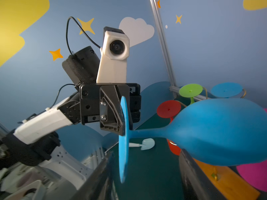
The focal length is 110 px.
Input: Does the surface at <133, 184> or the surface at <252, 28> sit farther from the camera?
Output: surface at <133, 184>
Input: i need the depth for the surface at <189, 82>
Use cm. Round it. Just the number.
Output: 79
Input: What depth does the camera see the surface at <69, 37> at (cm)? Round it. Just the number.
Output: 61
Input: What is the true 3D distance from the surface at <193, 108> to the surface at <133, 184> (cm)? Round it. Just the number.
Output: 58
